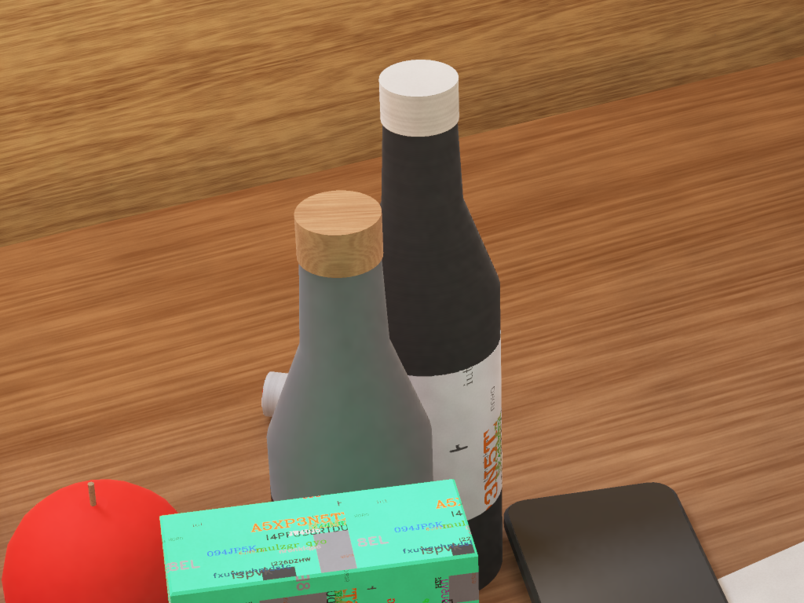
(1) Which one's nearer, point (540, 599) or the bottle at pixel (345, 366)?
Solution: bottle at pixel (345, 366)
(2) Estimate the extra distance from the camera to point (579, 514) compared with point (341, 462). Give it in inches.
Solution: 7.6
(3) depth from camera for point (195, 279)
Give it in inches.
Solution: 48.1
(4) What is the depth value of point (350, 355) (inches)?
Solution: 32.8
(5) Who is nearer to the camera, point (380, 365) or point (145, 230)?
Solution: point (380, 365)
